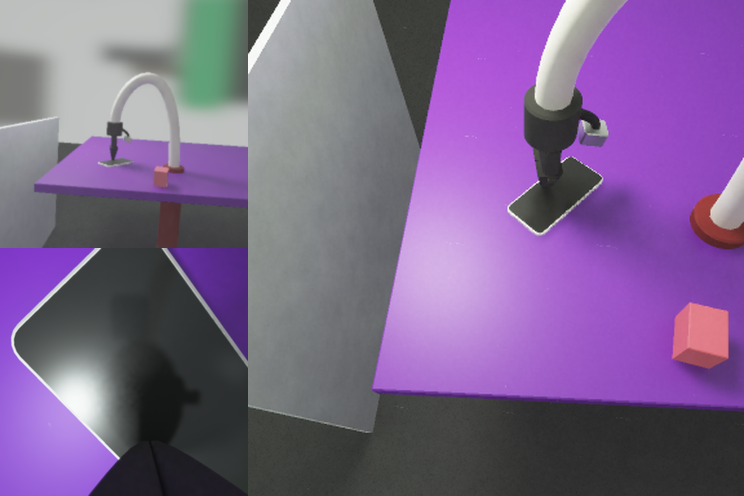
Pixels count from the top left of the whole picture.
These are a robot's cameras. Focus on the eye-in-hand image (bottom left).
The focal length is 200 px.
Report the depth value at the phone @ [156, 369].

Roughly 89 millimeters from the viewpoint.

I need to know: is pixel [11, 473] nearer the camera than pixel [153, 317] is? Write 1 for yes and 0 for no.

0

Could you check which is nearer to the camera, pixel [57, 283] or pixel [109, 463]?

Pixel [57, 283], it seems.

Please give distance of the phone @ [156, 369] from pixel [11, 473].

Roughly 99 millimeters in a straight line.

